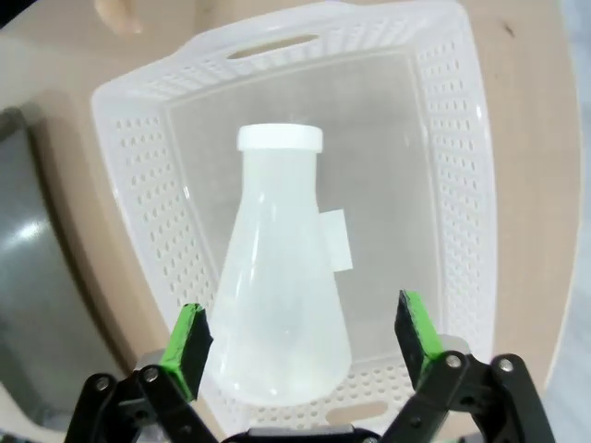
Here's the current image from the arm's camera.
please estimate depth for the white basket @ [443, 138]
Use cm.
That's 20.6 cm.
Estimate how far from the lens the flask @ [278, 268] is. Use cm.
Close to 19.0 cm.
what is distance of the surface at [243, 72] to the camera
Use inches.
Depth: 8.1 in.
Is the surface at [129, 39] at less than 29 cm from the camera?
Yes
